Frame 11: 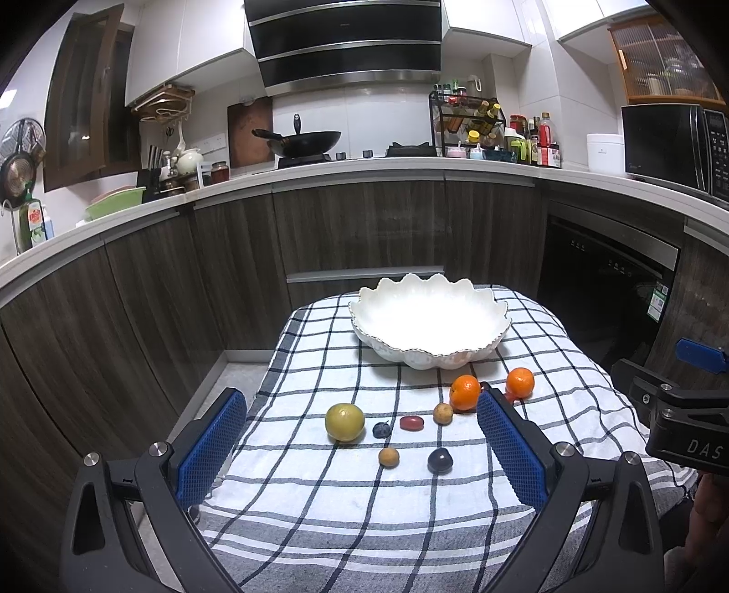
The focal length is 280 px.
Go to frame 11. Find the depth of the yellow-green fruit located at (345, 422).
29.4 cm.
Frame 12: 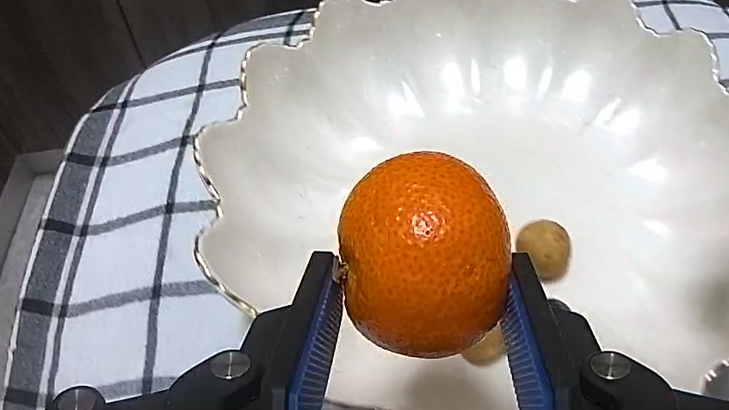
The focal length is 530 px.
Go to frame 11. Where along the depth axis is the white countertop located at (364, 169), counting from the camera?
79.5 cm.
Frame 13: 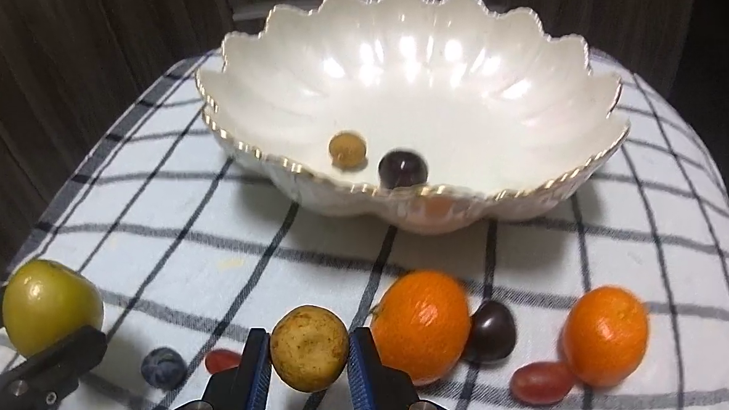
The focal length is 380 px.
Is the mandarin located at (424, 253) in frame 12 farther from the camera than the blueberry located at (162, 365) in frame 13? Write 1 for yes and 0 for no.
0
